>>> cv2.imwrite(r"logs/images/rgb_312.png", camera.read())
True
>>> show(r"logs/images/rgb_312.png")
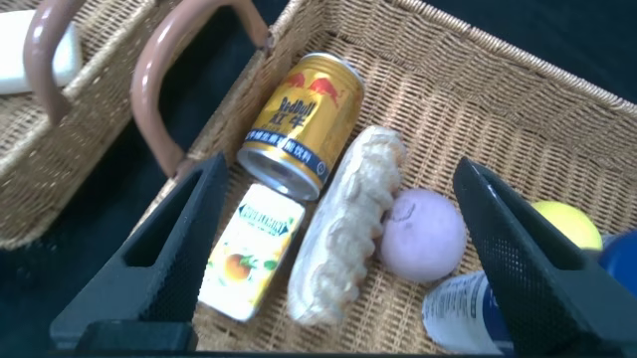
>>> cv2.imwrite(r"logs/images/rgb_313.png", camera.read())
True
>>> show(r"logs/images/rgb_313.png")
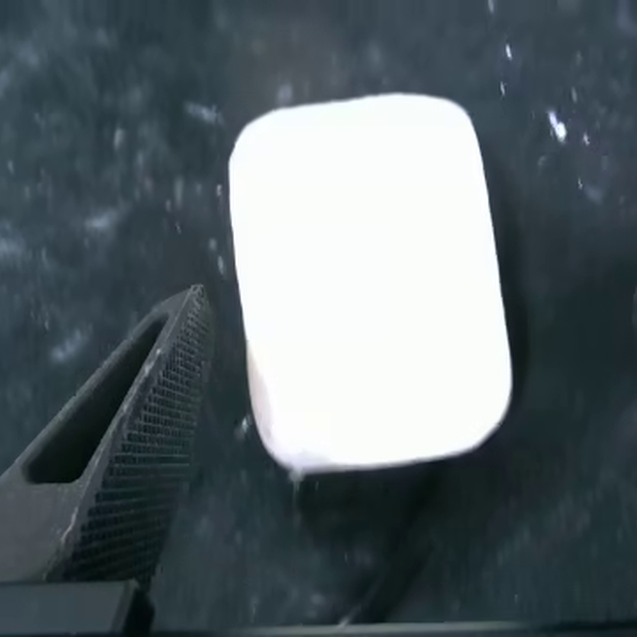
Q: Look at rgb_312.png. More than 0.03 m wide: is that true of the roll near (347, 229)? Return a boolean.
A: true
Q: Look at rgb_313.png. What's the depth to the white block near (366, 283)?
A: 0.133 m or so.
